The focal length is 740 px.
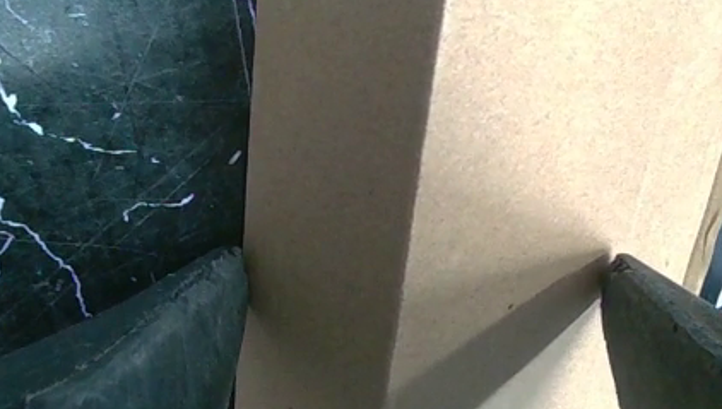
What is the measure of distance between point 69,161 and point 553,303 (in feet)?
0.290

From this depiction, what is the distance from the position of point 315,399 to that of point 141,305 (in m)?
0.038

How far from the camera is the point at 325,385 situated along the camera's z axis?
13.1 centimetres

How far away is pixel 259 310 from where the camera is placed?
0.485 ft

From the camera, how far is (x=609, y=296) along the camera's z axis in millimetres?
138

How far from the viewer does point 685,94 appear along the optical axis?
0.136m

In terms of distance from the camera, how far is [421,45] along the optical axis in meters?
0.097

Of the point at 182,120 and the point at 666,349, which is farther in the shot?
the point at 182,120

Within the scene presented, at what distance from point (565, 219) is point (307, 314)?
0.048 metres

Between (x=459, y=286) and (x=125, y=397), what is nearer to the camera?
(x=125, y=397)

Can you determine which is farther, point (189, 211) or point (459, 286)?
point (189, 211)

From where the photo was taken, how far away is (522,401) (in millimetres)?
143

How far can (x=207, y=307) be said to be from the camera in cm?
12.8

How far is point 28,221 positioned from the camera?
12.7 cm

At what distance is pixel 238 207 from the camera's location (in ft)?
0.492

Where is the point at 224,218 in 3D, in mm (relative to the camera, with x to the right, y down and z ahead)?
(-26, 3, 149)

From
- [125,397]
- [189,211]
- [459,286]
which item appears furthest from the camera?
[189,211]

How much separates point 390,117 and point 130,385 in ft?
0.161

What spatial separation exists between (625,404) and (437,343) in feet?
0.124

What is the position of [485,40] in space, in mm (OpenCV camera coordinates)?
(17, -22, 99)

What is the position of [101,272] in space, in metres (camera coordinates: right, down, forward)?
(-0.046, 0.012, 0.138)

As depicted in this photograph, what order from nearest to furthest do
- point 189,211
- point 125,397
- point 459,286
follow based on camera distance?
point 125,397, point 459,286, point 189,211

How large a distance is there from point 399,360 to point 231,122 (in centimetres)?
5.6
